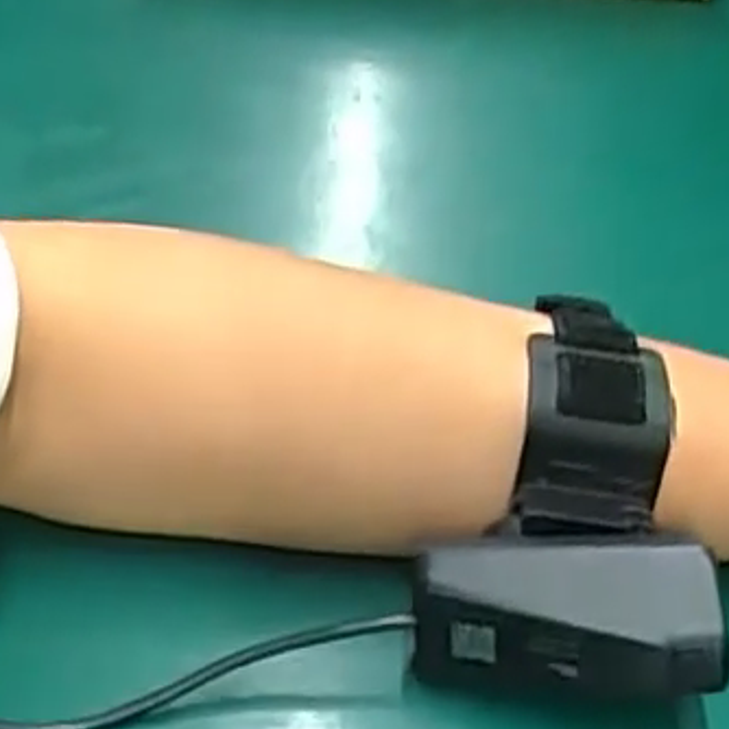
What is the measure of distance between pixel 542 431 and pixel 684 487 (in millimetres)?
38

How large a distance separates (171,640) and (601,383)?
0.123 meters

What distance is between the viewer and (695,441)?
299 mm

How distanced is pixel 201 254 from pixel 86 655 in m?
0.102

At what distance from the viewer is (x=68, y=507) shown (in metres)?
0.318

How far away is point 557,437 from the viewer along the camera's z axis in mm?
300

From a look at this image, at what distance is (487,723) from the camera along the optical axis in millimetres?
298

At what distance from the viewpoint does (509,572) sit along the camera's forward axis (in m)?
0.286

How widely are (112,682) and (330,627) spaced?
53 mm

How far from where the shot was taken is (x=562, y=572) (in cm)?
28.6

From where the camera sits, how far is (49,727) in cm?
28.6

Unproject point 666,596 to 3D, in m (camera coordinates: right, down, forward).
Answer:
(0.067, 0.052, 0.278)

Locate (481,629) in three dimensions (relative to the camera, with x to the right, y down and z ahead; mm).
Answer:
(27, 61, 288)

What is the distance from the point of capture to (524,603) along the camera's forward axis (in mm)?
283

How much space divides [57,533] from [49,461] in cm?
3.2

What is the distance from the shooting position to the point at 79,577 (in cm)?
31.7

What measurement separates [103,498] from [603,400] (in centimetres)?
12.8

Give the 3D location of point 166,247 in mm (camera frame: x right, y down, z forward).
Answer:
(-51, -30, 311)
